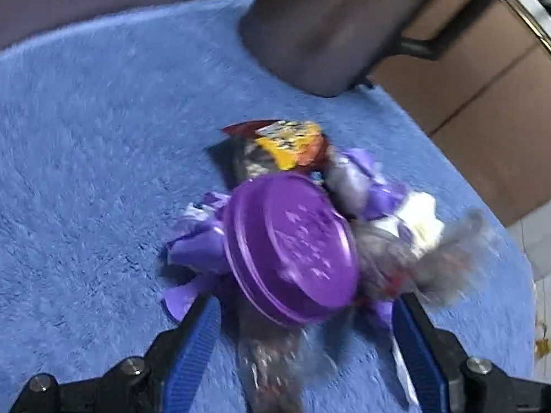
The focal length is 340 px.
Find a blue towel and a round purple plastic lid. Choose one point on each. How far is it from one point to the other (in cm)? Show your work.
Blue towel: at (30, 184), depth ≈ 13.6 cm
Round purple plastic lid: at (289, 244), depth ≈ 13.9 cm
Offset across the image ≈ 14.2 cm
Depth offset = 13.9 - 13.6 = 0.3 cm
Distance = √(offset across the image² + depth offset²) = √(14.2² + 0.3²) = 14.2 cm
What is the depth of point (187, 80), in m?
0.241
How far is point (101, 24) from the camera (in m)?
0.216
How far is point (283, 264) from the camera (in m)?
0.132
